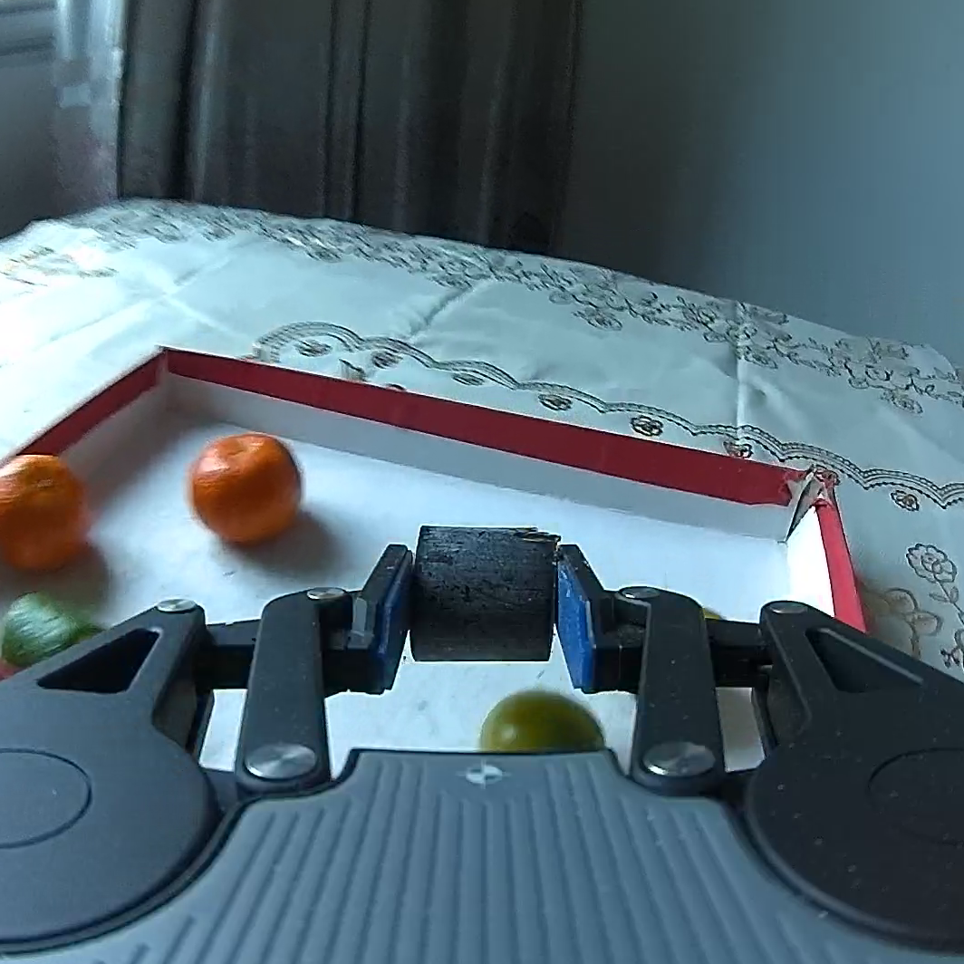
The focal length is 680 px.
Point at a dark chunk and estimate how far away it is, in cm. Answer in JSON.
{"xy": [477, 587], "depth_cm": 12.5}
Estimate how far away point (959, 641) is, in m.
0.227
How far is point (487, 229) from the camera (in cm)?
127.0
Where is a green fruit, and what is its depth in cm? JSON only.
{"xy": [537, 720], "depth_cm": 16.2}
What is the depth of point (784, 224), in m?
1.034
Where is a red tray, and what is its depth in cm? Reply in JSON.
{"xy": [487, 423], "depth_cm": 29.2}
